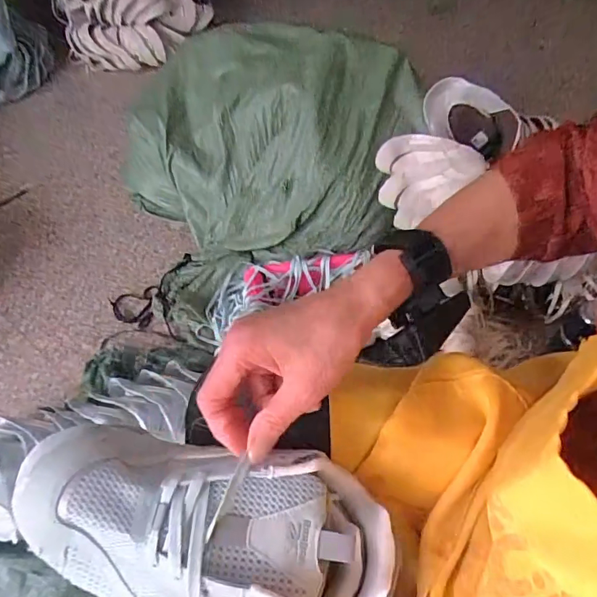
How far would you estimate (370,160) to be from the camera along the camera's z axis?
2.744 feet

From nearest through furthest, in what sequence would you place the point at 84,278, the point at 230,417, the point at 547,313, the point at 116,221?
the point at 230,417 → the point at 547,313 → the point at 84,278 → the point at 116,221

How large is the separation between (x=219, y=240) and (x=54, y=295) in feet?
1.27

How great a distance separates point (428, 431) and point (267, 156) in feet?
2.35

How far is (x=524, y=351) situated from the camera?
2.852 ft

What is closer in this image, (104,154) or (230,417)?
(230,417)

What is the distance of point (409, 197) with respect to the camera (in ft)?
2.64

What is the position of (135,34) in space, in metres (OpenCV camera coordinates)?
(-0.544, -0.881, 1.534)

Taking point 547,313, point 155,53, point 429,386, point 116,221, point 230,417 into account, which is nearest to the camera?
point 230,417

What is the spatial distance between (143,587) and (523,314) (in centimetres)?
80.1

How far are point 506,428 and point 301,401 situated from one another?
0.550 feet

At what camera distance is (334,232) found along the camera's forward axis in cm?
90.8

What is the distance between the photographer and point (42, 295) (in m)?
1.03

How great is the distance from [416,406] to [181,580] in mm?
203

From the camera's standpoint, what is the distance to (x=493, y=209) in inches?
13.40

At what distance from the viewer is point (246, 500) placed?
0.29 metres

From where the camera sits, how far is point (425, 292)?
333mm

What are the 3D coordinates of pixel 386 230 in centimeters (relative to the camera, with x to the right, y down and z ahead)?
(17.1, -13.3, 89.5)

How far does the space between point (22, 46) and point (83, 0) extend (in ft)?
0.98

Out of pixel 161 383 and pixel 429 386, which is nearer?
pixel 429 386

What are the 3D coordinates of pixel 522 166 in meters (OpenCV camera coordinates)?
(0.165, -0.097, 0.339)

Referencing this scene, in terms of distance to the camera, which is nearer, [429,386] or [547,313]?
[429,386]

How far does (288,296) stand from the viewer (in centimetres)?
91.8
